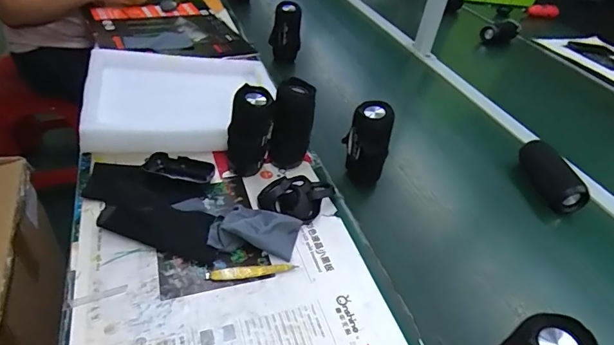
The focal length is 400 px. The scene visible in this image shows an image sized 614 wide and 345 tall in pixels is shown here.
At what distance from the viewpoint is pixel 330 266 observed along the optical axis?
0.56 m

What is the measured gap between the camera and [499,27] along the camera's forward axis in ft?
4.75

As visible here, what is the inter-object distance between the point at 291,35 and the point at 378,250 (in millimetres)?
593

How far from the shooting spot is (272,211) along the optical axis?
597mm

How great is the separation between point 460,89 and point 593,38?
93.1 cm

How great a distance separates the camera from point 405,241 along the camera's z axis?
788 millimetres

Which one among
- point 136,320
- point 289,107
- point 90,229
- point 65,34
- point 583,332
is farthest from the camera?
point 65,34

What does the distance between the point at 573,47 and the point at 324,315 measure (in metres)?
1.57

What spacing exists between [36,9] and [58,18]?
0.13 meters

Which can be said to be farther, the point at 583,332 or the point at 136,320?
the point at 136,320

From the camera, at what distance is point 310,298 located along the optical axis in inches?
20.30

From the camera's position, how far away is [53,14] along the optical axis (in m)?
1.20

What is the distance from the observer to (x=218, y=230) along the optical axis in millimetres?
546

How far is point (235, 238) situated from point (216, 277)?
0.191 ft

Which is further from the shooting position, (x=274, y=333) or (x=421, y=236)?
(x=421, y=236)

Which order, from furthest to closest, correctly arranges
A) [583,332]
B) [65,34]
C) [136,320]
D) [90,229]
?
[65,34] > [90,229] > [136,320] > [583,332]

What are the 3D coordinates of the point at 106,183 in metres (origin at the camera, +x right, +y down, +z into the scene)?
(-0.305, 0.017, 0.610)

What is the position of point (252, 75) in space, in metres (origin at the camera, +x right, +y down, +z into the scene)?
(-0.134, -0.239, 0.991)

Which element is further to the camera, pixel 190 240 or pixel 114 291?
pixel 190 240

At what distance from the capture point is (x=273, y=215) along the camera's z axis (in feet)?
1.89

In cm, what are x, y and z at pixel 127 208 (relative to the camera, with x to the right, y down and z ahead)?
(-26.5, 5.3, 59.0)

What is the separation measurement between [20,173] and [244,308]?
0.51 metres

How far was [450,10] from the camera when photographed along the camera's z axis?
1779mm
